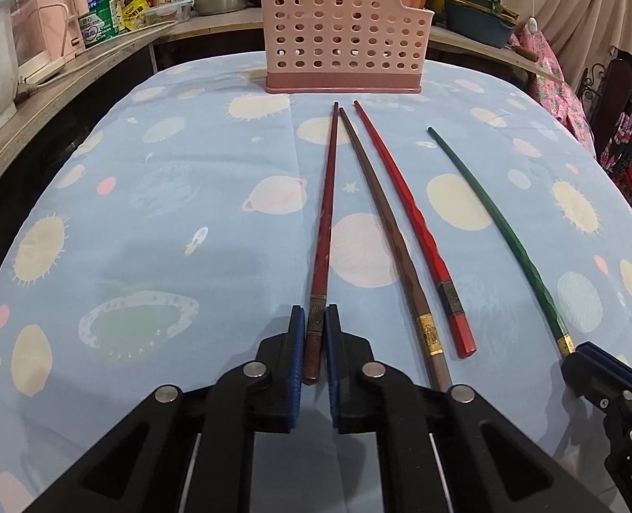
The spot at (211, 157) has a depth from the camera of 19.9 cm.
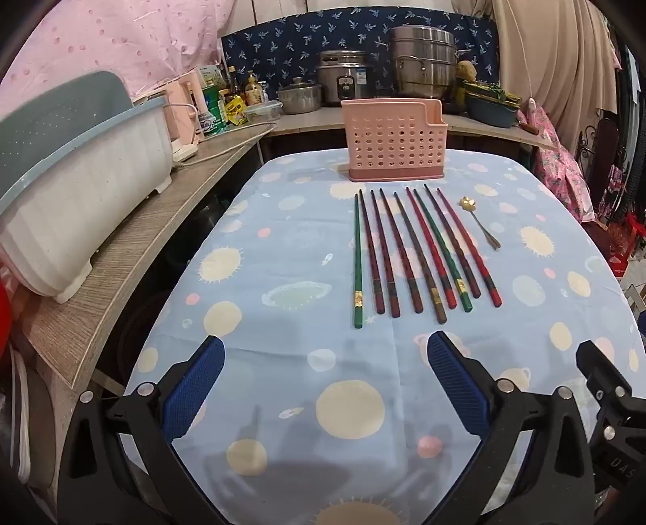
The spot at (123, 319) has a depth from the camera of 47.1 cm.
